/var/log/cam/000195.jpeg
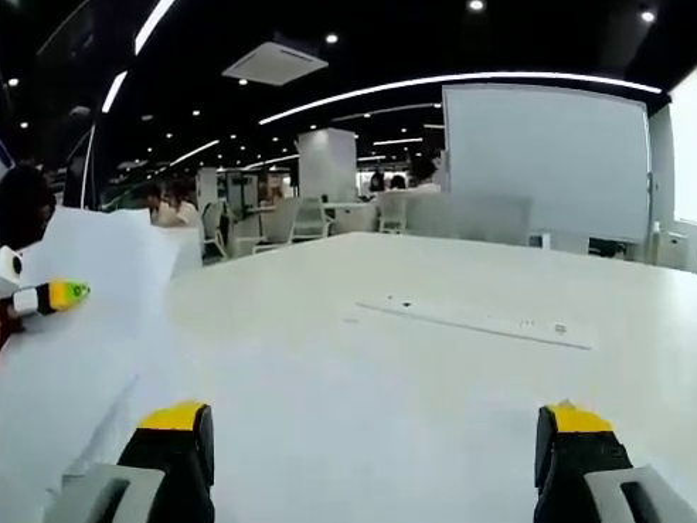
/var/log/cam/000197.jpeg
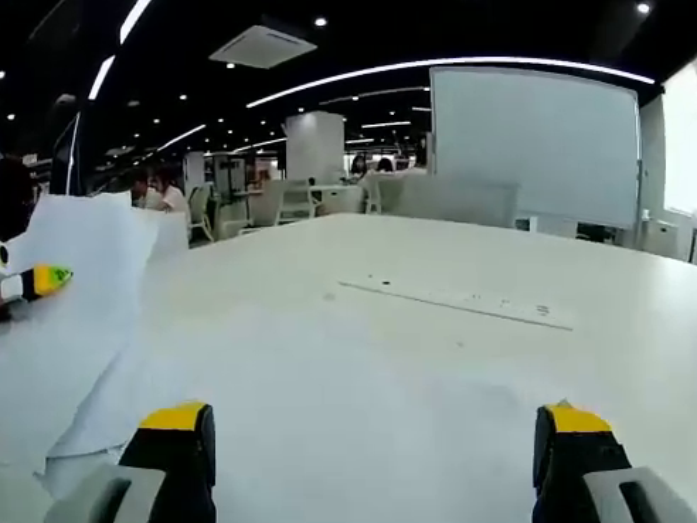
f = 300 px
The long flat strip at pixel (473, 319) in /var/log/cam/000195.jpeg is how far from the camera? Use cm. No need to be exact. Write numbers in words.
Thirty-three centimetres.
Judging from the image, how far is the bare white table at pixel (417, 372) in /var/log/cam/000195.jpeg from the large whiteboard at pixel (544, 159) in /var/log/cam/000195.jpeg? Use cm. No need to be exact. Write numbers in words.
One hundred eight centimetres.
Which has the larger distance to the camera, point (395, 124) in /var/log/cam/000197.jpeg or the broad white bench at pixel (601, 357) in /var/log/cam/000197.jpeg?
Point (395, 124) in /var/log/cam/000197.jpeg.
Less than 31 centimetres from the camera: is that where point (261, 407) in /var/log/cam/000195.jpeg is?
Yes.
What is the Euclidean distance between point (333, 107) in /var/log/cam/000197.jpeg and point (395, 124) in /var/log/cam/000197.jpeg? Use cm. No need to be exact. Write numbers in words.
One hundred sixteen centimetres.
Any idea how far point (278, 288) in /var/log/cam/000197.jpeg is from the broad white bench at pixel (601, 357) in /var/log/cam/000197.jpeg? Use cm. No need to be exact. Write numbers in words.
Thirty-nine centimetres.
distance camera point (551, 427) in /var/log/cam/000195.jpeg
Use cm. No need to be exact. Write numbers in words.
Seven centimetres.
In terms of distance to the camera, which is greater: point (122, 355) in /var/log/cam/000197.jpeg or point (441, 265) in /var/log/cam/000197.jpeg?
Point (441, 265) in /var/log/cam/000197.jpeg.
